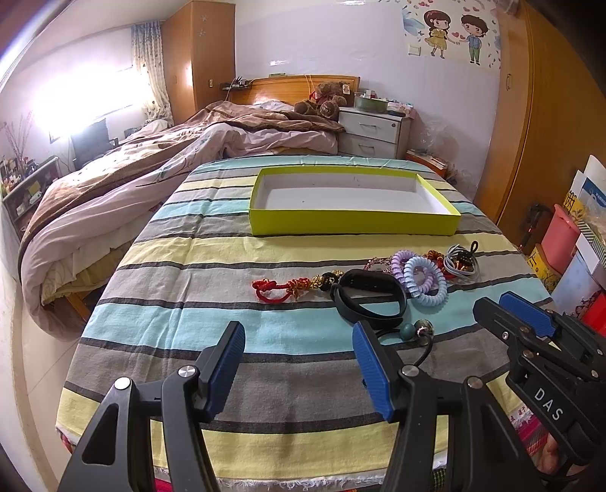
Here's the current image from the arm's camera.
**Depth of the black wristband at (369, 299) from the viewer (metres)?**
~0.199 m

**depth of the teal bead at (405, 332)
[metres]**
~0.162 m

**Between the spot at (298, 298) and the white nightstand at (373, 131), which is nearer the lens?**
The spot at (298, 298)

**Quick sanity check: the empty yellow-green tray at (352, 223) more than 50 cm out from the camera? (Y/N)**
N

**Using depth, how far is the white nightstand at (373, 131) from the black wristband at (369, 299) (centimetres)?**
~131.2 cm

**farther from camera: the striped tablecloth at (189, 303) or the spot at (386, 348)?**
The striped tablecloth at (189, 303)

